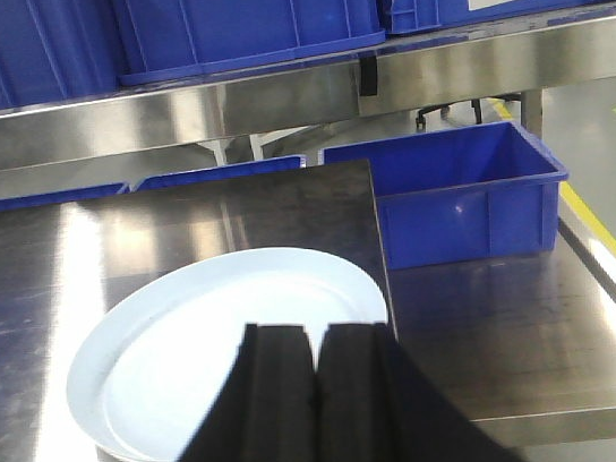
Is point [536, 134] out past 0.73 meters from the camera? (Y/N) Y
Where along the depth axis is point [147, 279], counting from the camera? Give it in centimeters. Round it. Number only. 45
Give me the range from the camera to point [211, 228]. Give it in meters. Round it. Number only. 0.52
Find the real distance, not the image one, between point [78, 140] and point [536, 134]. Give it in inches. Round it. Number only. 32
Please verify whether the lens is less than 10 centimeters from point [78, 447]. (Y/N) N
